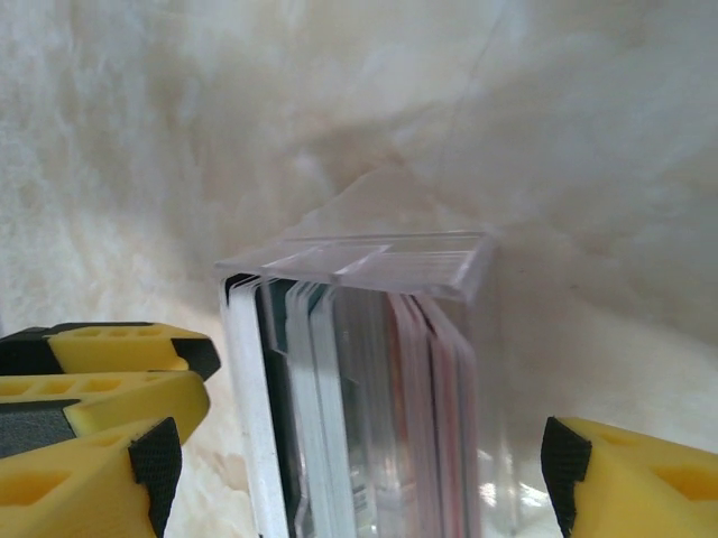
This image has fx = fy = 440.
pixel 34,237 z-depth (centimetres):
41.5
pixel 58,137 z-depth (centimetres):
33.1
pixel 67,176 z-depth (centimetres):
33.4
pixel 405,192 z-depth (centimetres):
14.8
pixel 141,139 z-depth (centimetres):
25.2
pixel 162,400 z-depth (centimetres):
13.3
